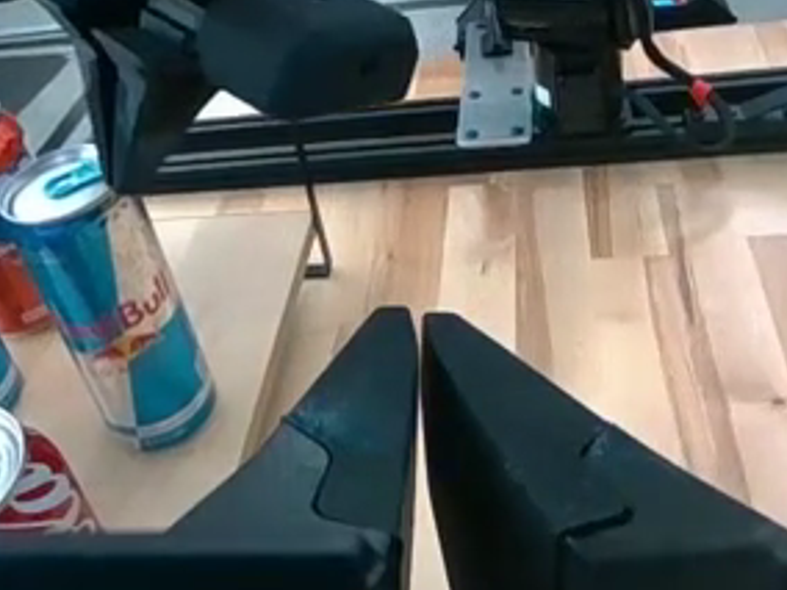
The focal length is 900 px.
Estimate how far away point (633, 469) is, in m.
0.066
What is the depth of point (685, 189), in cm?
55.9
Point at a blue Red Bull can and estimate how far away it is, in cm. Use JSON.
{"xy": [84, 234], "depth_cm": 34.3}
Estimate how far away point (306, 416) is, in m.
0.075
